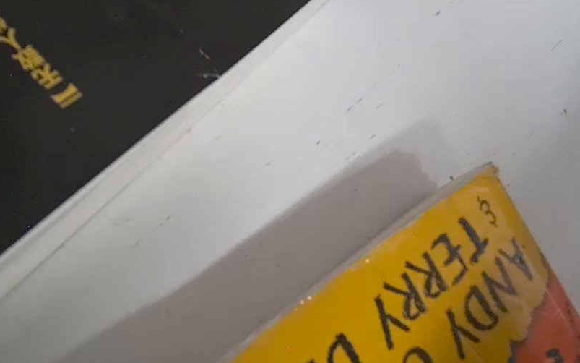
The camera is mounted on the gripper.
Input: So how far away from us is the point at x=540, y=296 in this picture? Report lengths in cm.
Output: 13 cm
Input: In this picture, how far from the camera is the point at x=245, y=231? Report lengths in cm.
Output: 13 cm
Input: Tell me the distance from the viewpoint to the point at x=539, y=17. Report lengths in cm.
Output: 20 cm
Input: What distance is the point at x=21, y=246 from the camera at? Report lengths in cm.
Output: 9 cm
Input: What's the as-the-crow-flies distance from the point at x=567, y=27 to the point at x=477, y=320? Report lengths in cm.
Output: 15 cm
Input: Straight-line distance, the point at x=540, y=296 to the point at x=539, y=17? Report lengths in cm.
Output: 12 cm
Input: Given the point at x=503, y=109 and the point at x=567, y=27, return the one closer to the camera.
Output: The point at x=503, y=109
